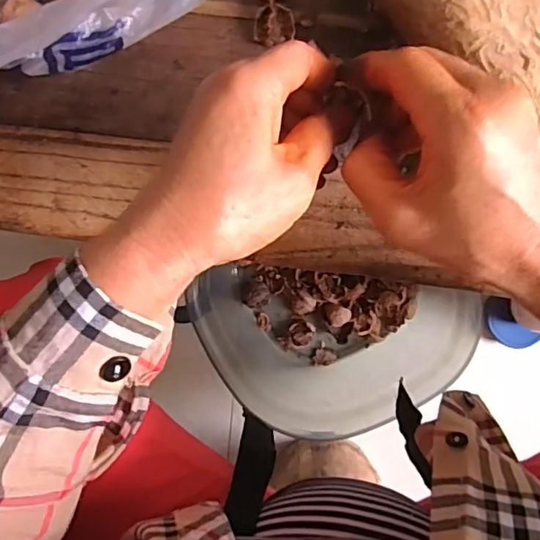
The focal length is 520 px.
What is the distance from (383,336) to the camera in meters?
0.718

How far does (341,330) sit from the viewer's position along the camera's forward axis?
0.704 metres

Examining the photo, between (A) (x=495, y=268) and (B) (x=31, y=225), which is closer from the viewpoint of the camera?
(A) (x=495, y=268)

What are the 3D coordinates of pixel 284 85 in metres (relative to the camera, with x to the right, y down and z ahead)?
(0.006, -0.080, 0.216)

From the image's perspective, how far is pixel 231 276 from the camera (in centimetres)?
69.1

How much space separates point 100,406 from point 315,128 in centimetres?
15.3

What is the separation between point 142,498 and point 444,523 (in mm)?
190

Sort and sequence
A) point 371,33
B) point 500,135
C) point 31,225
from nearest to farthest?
point 500,135 < point 371,33 < point 31,225

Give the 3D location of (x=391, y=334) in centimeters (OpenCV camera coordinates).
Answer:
(15.9, 8.0, 71.5)

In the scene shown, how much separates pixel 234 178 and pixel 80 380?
0.336ft

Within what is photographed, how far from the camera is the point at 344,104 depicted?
0.829 ft

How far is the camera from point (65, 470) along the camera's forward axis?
0.803 ft

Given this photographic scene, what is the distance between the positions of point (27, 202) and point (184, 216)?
0.732 feet

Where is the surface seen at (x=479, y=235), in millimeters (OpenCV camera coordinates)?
(86, -16, 217)

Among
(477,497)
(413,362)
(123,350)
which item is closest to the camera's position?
(123,350)

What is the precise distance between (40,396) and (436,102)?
196mm

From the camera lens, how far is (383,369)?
2.266 feet

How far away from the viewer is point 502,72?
0.258 metres

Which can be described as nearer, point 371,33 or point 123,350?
point 123,350

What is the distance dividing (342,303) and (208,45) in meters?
0.421

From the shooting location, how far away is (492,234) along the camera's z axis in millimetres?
215

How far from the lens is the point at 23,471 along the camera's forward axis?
22.7 centimetres

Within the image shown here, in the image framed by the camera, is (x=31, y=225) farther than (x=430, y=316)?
No
